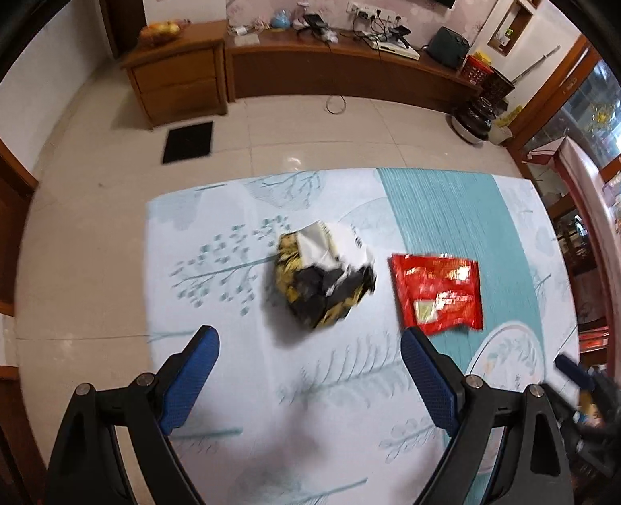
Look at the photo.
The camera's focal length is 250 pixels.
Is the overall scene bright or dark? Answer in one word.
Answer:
Bright
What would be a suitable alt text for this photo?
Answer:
A wide-angle view from above shows two gripper fingers reaching over a patterned tabletop with packaging on it.
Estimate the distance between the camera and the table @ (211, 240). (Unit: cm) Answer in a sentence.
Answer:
Its depth is about 20.5 centimetres.
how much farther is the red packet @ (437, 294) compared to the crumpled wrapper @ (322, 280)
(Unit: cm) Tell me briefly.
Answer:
Close to 5.1 centimetres.
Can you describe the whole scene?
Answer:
A dark gripper with blue pads reaches over a table covered in a white and teal leaf-patterned cloth, where a crumpled white, black and gold wrapper lies beside a shiny red packet. Behind the table is a pale tiled floor with a dark square on it. Brown wooden furniture holding assorted items stands along the far wall.
